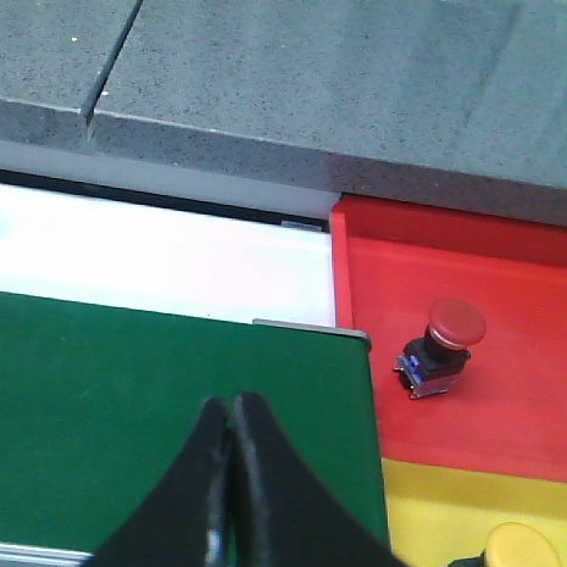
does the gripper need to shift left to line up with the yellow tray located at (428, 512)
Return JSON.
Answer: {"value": false}
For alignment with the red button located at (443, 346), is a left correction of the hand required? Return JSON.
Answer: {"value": false}
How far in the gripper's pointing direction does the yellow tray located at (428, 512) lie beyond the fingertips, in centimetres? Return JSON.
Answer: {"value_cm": 21.3}
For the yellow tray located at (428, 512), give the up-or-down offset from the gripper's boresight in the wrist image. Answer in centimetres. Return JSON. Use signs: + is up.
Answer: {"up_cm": -20.5}
